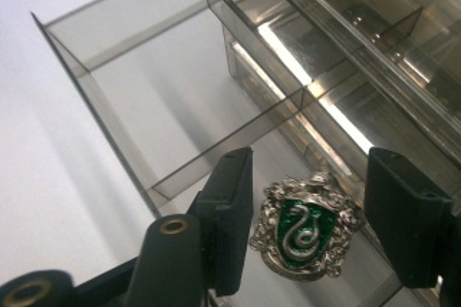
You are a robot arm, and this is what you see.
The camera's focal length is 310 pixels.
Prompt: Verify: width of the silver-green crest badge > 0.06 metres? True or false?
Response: False.

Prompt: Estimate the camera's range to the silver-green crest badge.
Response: 0.091 metres.

